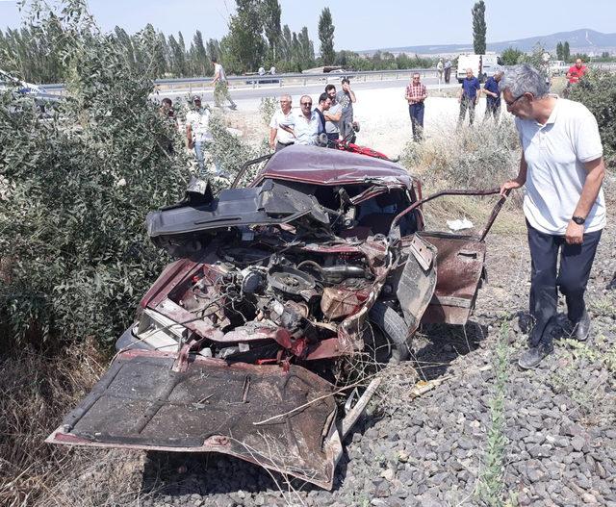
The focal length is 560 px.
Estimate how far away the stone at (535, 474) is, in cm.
304.9
